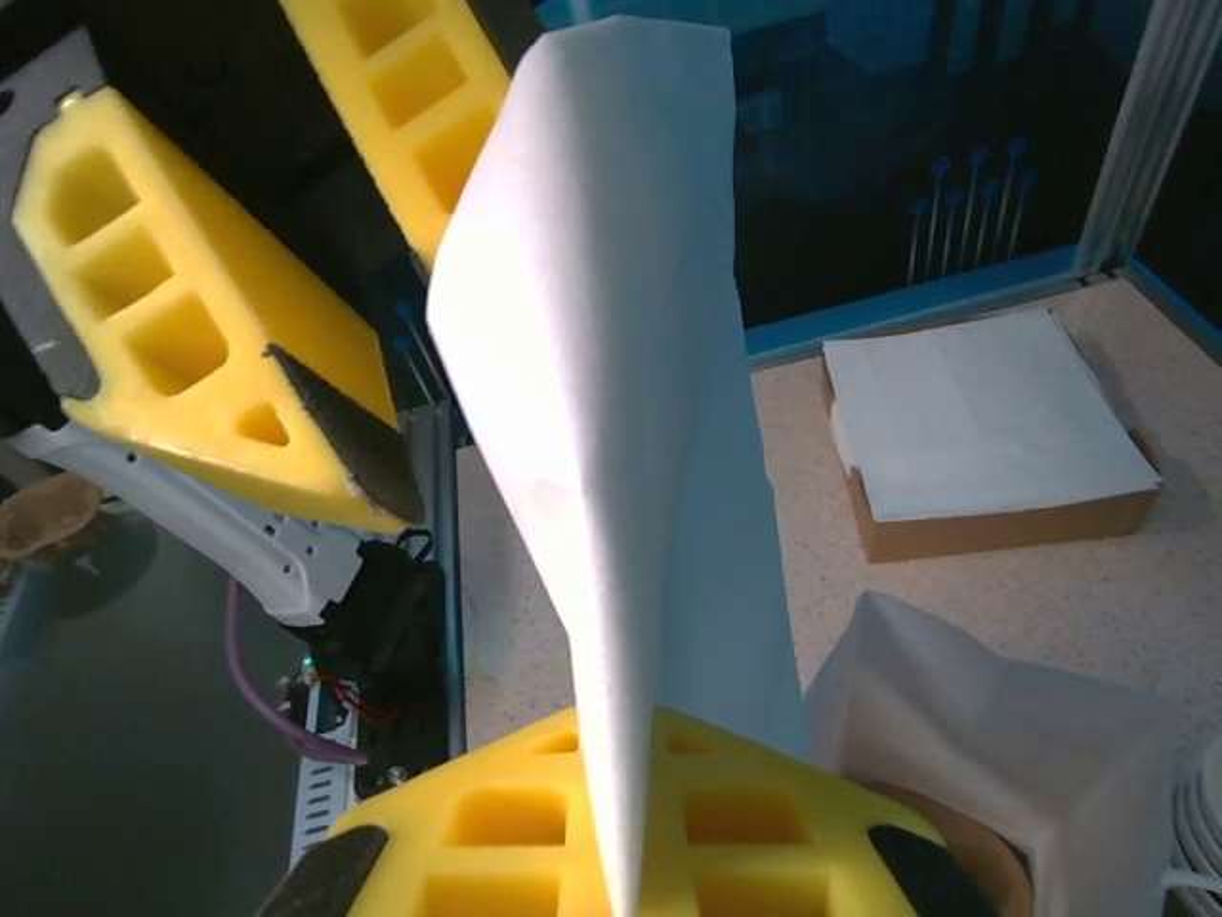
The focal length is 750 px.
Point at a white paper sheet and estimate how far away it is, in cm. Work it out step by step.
Pixel: (969, 419)
Edges: (845, 440), (1103, 398)
Size in the image = √((1103 − 845)² + (440 − 398)²) = 261 px
Actual size ≈ 20.3 cm
Depth = focal length × actual size / size in the image = 750 × 20.3 / 261 = 58.3 cm
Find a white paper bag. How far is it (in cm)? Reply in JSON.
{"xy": [1058, 759], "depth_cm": 30.9}
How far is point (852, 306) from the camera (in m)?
0.821
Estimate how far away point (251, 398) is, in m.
0.088
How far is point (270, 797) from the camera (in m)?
0.571
